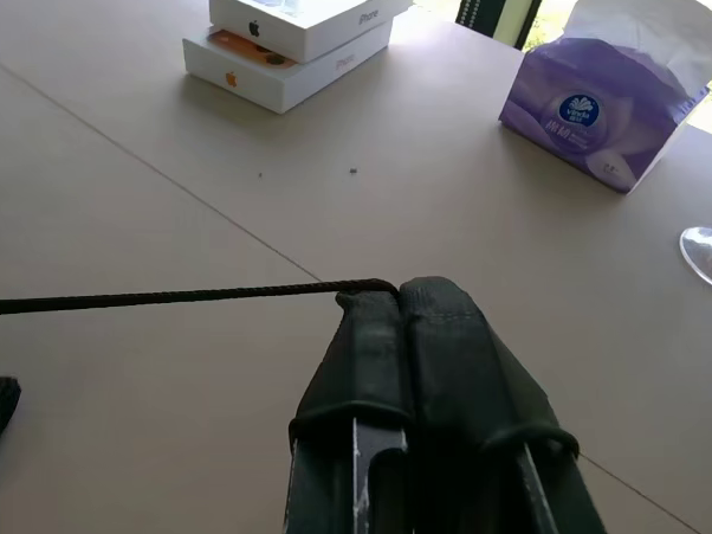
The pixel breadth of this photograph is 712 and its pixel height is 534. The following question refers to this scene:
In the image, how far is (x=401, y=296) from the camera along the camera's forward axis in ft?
0.277

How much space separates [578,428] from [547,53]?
0.288 meters

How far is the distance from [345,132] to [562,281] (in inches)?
7.40

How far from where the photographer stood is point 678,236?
1.143ft

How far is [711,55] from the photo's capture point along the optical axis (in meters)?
0.353

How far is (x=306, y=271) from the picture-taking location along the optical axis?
26.0cm

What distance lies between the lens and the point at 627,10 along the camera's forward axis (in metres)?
0.361

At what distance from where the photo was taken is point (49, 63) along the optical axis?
1.170ft

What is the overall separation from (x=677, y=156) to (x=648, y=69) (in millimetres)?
120

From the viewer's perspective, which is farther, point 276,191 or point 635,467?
point 276,191

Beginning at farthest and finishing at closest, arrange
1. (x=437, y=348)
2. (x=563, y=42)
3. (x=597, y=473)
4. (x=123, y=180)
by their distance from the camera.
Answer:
(x=563, y=42) > (x=123, y=180) > (x=597, y=473) > (x=437, y=348)

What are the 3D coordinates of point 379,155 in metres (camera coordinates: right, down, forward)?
(0.017, -0.081, 0.348)

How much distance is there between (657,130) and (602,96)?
4.7 centimetres

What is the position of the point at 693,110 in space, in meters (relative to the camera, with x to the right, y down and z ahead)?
(0.257, -0.119, 0.358)

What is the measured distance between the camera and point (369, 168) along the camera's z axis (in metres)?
0.335

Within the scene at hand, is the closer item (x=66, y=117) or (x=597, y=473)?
(x=597, y=473)

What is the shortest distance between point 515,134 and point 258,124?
219mm

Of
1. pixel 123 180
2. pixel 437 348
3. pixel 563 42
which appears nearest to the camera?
pixel 437 348

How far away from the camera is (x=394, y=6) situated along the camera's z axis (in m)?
0.455

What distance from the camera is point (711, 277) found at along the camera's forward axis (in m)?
0.321

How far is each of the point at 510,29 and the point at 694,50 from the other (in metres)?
0.513

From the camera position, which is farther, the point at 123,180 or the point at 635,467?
the point at 123,180

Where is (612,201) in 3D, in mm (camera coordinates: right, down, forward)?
(199, -50, 366)
